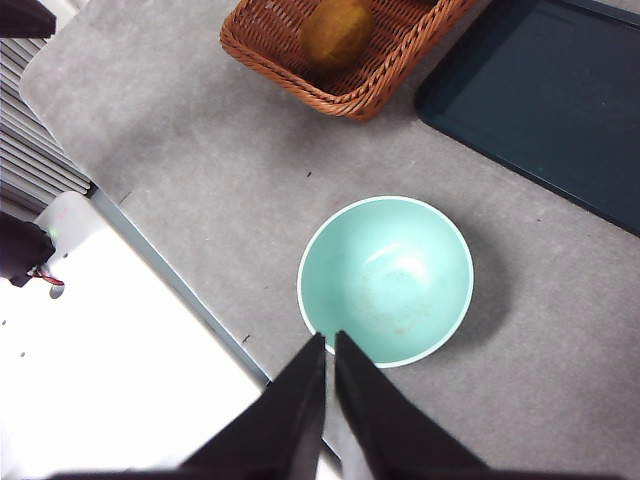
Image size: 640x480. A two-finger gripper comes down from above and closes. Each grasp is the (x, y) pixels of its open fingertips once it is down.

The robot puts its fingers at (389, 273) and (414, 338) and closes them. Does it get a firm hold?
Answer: No

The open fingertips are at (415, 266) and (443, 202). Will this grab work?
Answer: Yes

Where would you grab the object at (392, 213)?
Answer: [[391, 280], [467, 229]]

